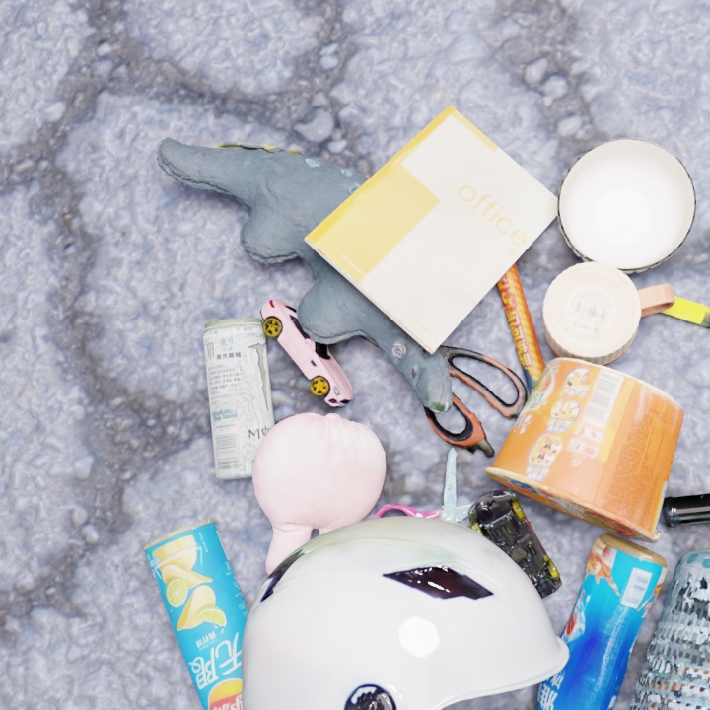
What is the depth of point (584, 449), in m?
0.697
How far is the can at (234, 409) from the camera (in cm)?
84.5
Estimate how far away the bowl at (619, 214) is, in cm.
79.8
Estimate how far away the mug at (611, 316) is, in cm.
77.3
